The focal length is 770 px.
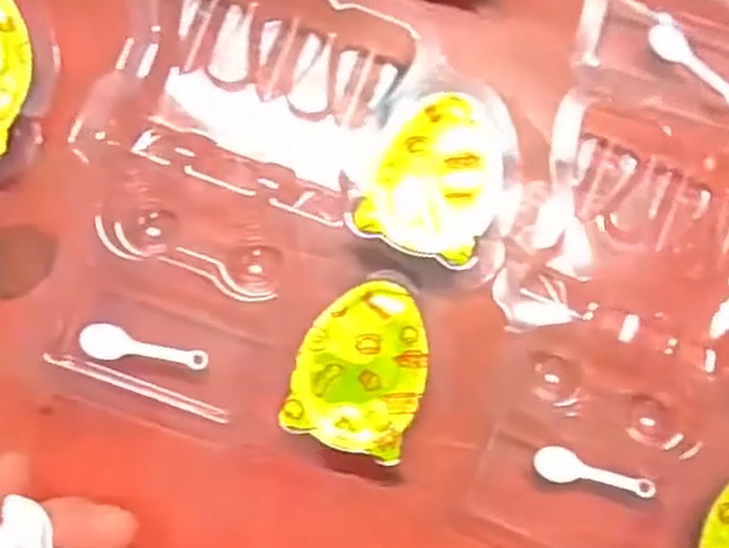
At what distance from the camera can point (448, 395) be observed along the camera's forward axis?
249 mm

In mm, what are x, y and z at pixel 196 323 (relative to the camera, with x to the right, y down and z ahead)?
(-54, 17, 250)

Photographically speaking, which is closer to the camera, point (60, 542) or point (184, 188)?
point (60, 542)

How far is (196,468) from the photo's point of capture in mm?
242

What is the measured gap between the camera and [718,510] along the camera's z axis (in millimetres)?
229

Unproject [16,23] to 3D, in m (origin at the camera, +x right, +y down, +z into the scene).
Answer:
(-0.109, -0.078, 0.257)

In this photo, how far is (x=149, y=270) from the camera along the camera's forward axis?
251mm

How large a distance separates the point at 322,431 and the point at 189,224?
81 mm

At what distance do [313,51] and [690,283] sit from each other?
0.495 ft

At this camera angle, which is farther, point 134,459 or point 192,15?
point 192,15

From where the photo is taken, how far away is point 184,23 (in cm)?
27.1

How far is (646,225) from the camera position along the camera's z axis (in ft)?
0.867

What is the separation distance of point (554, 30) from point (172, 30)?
5.16 inches

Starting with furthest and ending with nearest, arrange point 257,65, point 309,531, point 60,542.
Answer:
1. point 257,65
2. point 309,531
3. point 60,542

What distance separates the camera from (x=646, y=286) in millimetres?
260

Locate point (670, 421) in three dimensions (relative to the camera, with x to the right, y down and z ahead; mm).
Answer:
(101, 49, 248)

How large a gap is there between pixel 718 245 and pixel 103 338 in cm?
20.6

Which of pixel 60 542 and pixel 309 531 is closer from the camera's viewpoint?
pixel 60 542

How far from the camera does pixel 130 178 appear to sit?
10.10 inches

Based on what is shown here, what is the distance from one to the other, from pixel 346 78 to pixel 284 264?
0.068 m

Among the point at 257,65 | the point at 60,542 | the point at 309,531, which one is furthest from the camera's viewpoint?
the point at 257,65

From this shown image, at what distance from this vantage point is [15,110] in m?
0.252

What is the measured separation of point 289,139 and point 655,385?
147 millimetres
